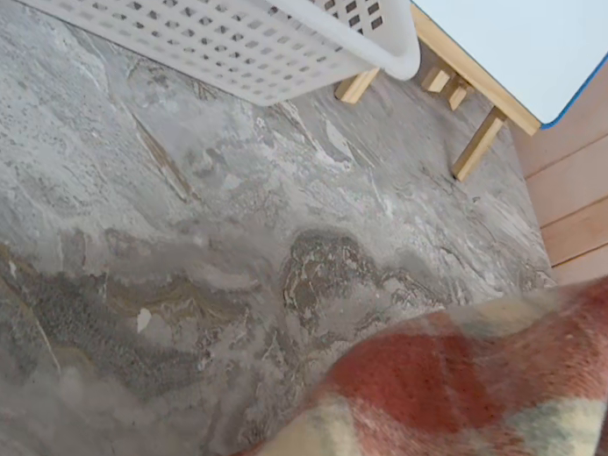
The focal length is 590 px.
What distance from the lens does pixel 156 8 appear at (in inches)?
11.82

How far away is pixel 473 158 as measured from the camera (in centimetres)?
58.6

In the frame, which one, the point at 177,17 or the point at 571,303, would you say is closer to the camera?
the point at 571,303

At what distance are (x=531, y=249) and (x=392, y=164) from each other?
0.861ft

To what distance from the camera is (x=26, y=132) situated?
0.28m

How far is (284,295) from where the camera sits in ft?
1.18

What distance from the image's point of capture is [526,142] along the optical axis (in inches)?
31.96

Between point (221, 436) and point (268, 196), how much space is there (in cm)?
15.4

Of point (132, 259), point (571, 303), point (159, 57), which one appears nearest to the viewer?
point (571, 303)

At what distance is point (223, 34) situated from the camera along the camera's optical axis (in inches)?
12.63

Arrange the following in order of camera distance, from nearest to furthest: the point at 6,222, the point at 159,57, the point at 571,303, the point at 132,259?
the point at 571,303 < the point at 6,222 < the point at 132,259 < the point at 159,57

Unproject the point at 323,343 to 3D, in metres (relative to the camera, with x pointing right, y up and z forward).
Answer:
(0.013, -0.070, 0.366)

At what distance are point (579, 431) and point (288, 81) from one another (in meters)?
0.28

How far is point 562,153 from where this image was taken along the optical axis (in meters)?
0.79

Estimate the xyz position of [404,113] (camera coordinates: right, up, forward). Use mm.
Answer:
(95, 95, 574)

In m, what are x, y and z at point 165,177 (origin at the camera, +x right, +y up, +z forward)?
(-0.075, 0.023, 0.331)

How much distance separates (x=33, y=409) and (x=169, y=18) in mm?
184

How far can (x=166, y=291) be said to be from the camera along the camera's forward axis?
29.8 cm

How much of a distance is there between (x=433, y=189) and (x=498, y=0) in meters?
0.15

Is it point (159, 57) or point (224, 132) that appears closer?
point (159, 57)

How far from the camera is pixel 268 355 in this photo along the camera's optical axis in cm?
32.8

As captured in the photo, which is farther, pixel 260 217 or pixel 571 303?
pixel 260 217
